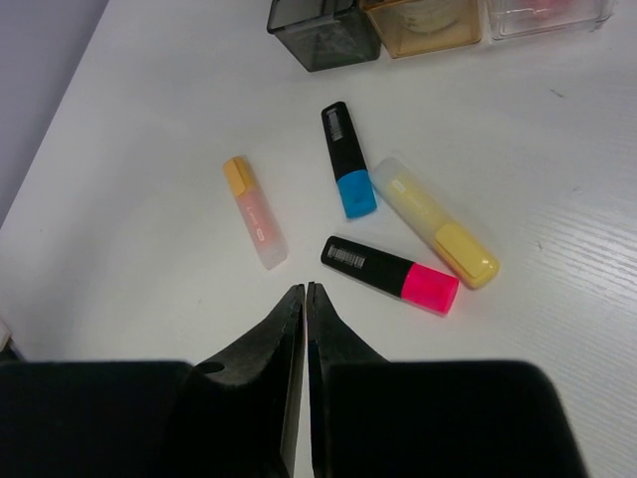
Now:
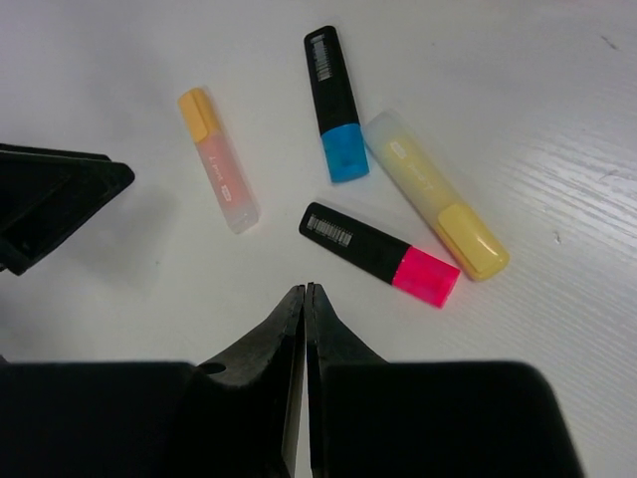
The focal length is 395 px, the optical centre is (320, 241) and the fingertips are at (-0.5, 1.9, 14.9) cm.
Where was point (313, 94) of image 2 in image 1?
[329, 151]
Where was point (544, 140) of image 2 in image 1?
[517, 169]
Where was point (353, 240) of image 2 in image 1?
[366, 262]
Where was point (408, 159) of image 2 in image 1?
[407, 192]
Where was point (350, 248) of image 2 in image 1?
[364, 269]
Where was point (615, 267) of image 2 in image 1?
[592, 265]
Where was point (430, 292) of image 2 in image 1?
[434, 301]
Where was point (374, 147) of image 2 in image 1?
[380, 187]
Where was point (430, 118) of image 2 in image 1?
[424, 160]
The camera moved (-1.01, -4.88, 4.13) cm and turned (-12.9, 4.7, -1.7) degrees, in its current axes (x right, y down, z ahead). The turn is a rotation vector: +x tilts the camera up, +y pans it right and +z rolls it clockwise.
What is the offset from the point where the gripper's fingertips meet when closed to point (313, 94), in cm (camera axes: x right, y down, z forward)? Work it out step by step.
In image 1: (329, 151)
Lens distortion: small
Without the rotation = (329, 151) rotated by (12.9, -4.7, 1.7) degrees = (300, 50)
Shift in y = 50 - 94 = -44 px
Pixels from centre = 50 - 241 = -191 px
Depth = (focal length · move down - pixels from centre · move ahead) / shift = (395 · (-4.88) - (-191) · 4.13) / (-44) = (-1927.6 - (-788.83)) / (-44) = -1138.77 / (-44) = 25.9 cm
Right of the camera = (x - centre x) · depth / focal length = (313 - 320) · 25.9 / 395 = -0.5 cm
Down from the camera = (y - centre y) · depth / focal length = (94 - 241) · 25.9 / 395 = -9.6 cm
From the fingertips = (right, down, depth) - fingertips = (-0.5, -9.6, 25.9) - (-0.5, 1.9, 14.9) = (0.0, -11.5, 11.0) cm
Between the fingers? no
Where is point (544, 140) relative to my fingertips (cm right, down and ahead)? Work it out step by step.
In image 1: (517, 169)
Lens distortion: small
Without the rotation = (517, 169) rotated by (12.9, -4.7, 1.7) degrees = (493, 82)
Shift in y = 82 - 140 = -58 px
Pixels from centre = 82 - 241 = -159 px
Depth = (focal length · move down - pixels from centre · move ahead) / shift = (395 · (-4.88) - (-159) · 4.13) / (-58) = (-1927.6 - (-656.67)) / (-58) = -1270.93 / (-58) = 21.9 cm
Right of the camera ≈ 12.6 cm
Down from the camera ≈ -5.7 cm
From the fingertips = (right, down, depth) - fingertips = (12.6, -5.7, 21.9) - (-0.5, 1.9, 14.9) = (13.1, -7.6, 7.0) cm
Between the fingers? no
